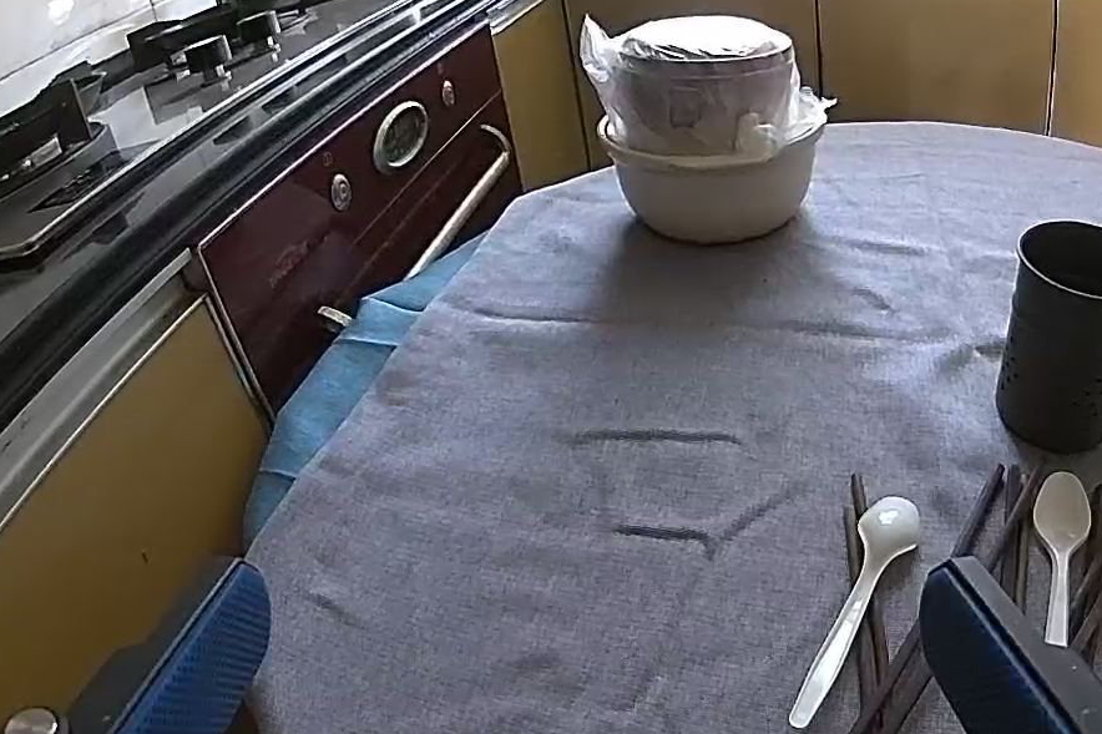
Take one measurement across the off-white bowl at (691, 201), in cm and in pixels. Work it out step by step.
Physical span ≈ 14.9 cm
Edge pixels: (618, 180), (809, 180)
Apparent span = 809 - 618 = 191 px
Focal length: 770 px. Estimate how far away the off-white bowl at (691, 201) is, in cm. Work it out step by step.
Depth = focal length * physical span / apparent span = 770 * 14.9 / 191 = 60.1 cm
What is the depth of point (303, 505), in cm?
41.0
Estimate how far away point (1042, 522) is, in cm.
31.9
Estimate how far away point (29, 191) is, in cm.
47.0
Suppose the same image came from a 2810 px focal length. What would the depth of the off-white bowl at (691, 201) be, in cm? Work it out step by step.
Depth = focal length * physical span / apparent span = 2810 * 14.9 / 191 = 219.2 cm
